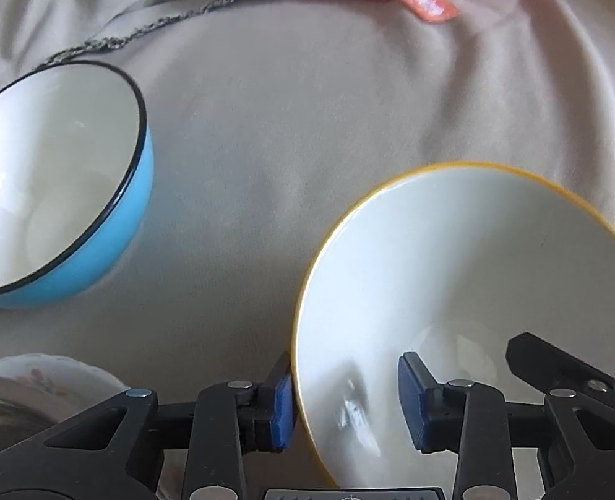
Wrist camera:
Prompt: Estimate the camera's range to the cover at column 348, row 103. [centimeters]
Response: Its depth is about 28.2 cm.

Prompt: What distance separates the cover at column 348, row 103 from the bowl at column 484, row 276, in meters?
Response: 0.163 m

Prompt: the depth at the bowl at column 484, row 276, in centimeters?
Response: That's 16.2 cm.

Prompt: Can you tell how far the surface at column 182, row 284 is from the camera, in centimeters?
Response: Estimated at 23.3 cm.

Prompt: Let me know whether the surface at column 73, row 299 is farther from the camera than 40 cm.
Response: No.

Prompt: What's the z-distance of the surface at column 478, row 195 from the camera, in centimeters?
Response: Looks like 15.0 cm.

